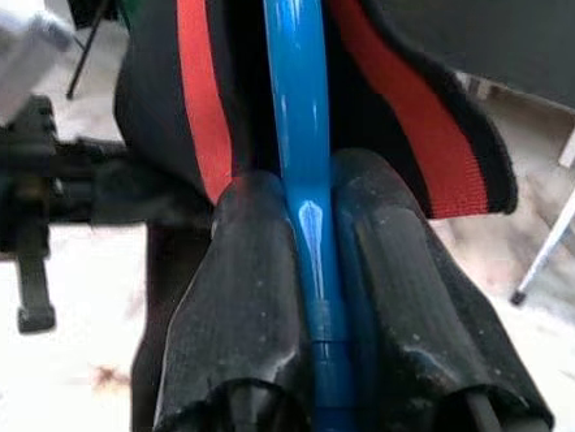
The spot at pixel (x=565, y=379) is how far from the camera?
107.3 cm
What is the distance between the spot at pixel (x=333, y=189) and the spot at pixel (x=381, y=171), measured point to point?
0.9 cm
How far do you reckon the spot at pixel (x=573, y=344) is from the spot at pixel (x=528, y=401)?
124.7 cm
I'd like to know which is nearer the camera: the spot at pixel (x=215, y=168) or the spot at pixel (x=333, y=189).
The spot at pixel (x=333, y=189)
